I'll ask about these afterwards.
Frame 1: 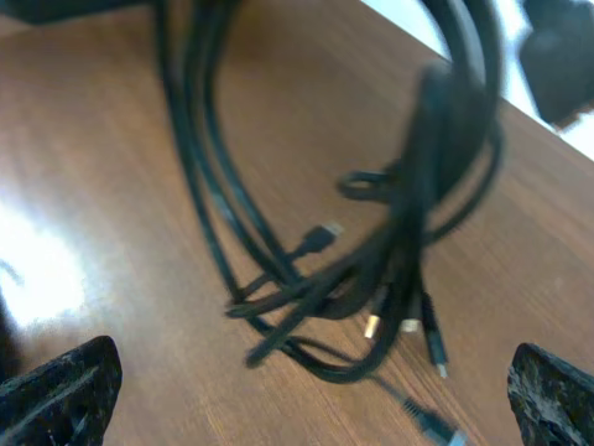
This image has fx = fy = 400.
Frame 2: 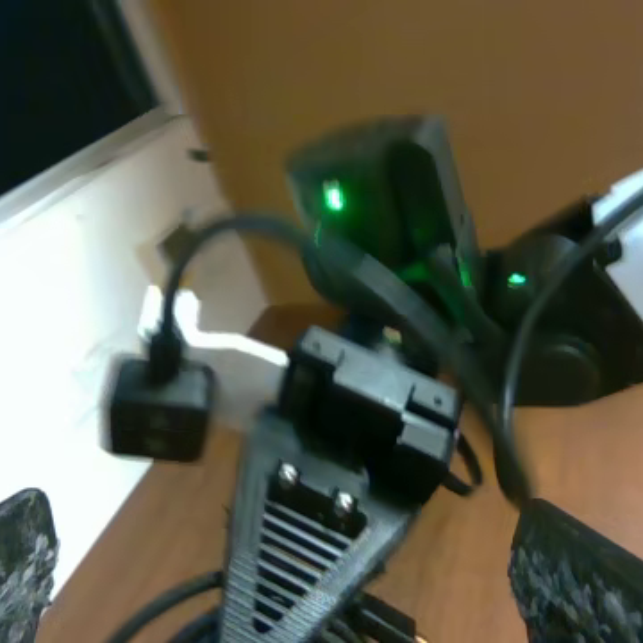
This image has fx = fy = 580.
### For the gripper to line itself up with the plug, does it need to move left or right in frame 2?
left

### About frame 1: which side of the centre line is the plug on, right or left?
right

